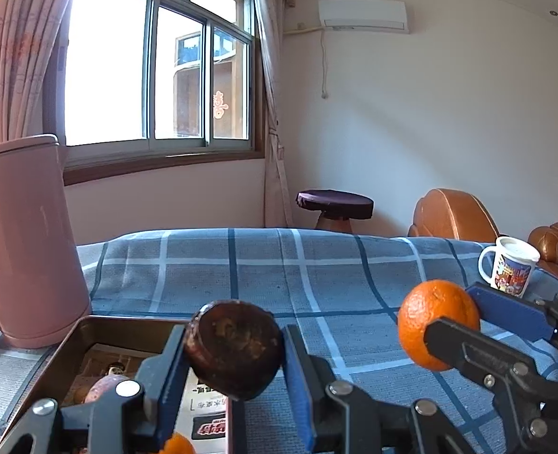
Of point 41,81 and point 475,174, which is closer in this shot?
point 41,81

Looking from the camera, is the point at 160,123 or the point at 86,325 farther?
the point at 160,123

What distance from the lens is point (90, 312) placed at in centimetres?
29.6

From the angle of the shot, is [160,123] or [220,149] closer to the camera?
[160,123]

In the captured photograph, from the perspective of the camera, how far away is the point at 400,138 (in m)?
2.312

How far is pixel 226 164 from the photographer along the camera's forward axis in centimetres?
194.0

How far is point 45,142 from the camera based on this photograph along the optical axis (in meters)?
0.217

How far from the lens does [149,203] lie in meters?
1.335

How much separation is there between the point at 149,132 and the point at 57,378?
1.421 meters

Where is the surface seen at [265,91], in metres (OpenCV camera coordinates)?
(-0.083, -1.154, 2.275)

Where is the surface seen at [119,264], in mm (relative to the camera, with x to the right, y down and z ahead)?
(-238, 52, 385)

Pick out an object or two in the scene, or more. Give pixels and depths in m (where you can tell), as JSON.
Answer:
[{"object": "printed white mug", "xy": [509, 268]}, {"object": "metal tray", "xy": [73, 339], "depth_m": 0.199}, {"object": "pink kettle", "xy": [16, 239], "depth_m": 0.203}, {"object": "stool", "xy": [334, 208], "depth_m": 2.094}, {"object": "orange", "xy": [436, 315]}, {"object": "dark brown wrinkled fruit", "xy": [234, 353], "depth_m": 0.095}]

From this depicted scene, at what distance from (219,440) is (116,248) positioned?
344mm

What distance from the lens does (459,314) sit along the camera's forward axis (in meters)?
0.113

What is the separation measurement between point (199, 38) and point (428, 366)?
6.850 ft

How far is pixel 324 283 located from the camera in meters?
0.418

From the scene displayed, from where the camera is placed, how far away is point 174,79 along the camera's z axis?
1488 millimetres

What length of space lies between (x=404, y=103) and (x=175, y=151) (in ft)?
6.362
